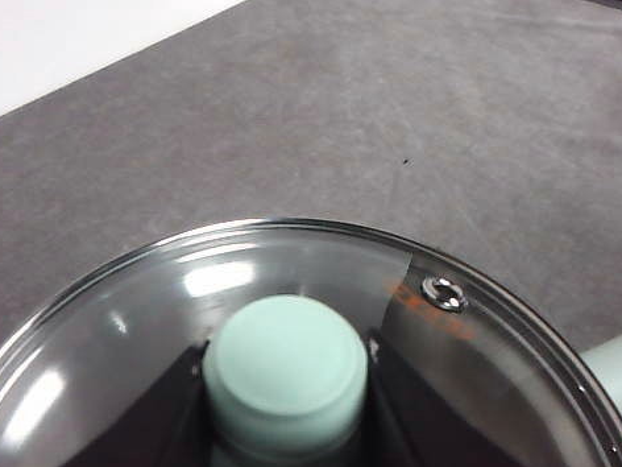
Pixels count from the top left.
Prompt: what is distance of the spot at [295, 89] to the camera
Response: 52.1cm

Prompt: Locate the lid and estimate the distance from the camera (centimeters). It may not be in the frame, in which case answer 'none'.
Response: [119, 356], 17.2cm

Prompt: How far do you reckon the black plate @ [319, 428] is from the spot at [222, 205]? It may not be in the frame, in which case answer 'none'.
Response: none

Prompt: Verify: the spot at [77, 3] has smaller depth from the camera than the spot at [146, 439].
Response: no

